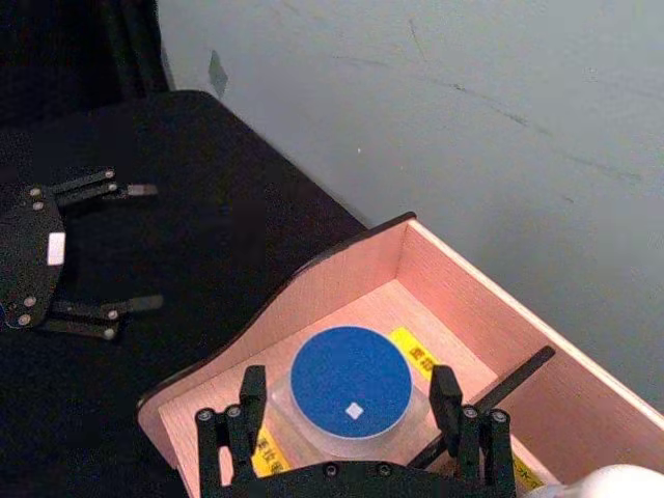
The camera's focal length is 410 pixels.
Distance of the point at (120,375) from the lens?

31.9 centimetres

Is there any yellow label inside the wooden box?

Yes, there is.

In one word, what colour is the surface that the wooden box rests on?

Black

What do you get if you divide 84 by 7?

Dividing 84 by 7 gives 12.

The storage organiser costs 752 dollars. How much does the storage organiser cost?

752 dollars

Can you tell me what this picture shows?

A black robot gripper is positioned over a round container with a blue top in a light wooden box, with another gripper off to the left over a black surface and a grey wall behind.

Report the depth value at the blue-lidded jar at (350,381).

17.3 centimetres

